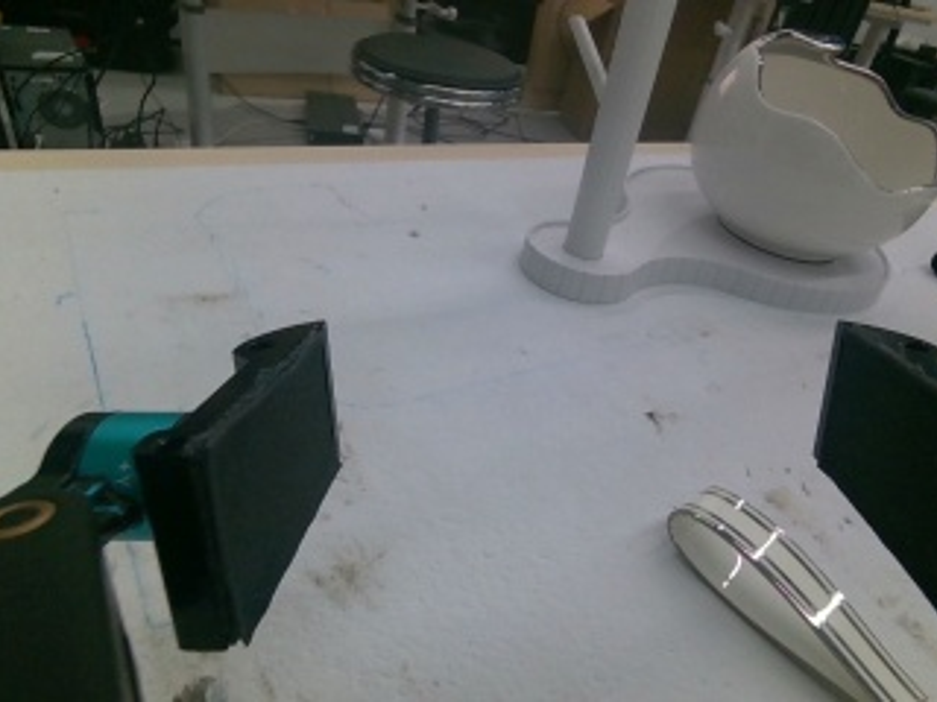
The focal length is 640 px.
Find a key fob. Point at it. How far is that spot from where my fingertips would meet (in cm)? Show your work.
Where the fingertips would meet: pixel (575, 393), depth ≈ 11.4 cm
Key fob: pixel (780, 595), depth ≈ 16.5 cm
Ahead = object depth − fingertip depth = 16.5 − 11.4 = 5.1 cm
Right of the fingertips ≈ 5.8 cm
Down from the fingertips ≈ 5.6 cm
Total distance = √(ahead² + right² + down²) = √(5.1² + 5.8² + 5.6²) = 9.5 cm
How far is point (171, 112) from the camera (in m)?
1.956
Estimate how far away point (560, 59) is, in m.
2.705
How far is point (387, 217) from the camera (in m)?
0.331
